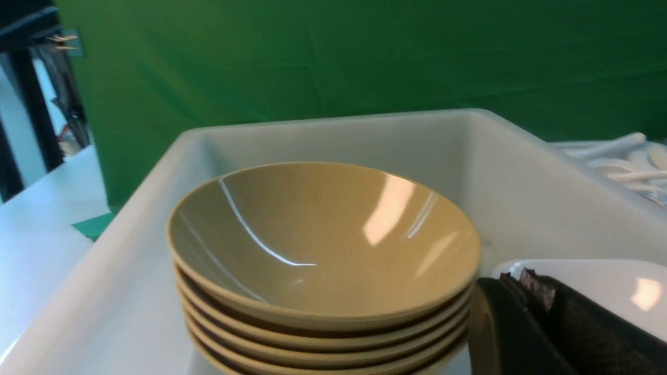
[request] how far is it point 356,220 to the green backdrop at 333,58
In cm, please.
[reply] Straight-line distance, point 356,220 to the green backdrop at 333,58: 29.9 cm.
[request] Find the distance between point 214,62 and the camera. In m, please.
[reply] Seen from the camera, point 214,62 lies at a depth of 0.634 m.
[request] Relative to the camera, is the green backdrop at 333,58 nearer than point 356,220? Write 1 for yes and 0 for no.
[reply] 0
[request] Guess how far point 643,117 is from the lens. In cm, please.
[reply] The estimated depth of point 643,117 from the camera is 66.3 cm.
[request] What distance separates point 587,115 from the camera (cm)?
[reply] From the lens, point 587,115 is about 66.2 cm away.
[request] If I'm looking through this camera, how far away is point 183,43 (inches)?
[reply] Point 183,43 appears at a camera distance of 24.6 in.
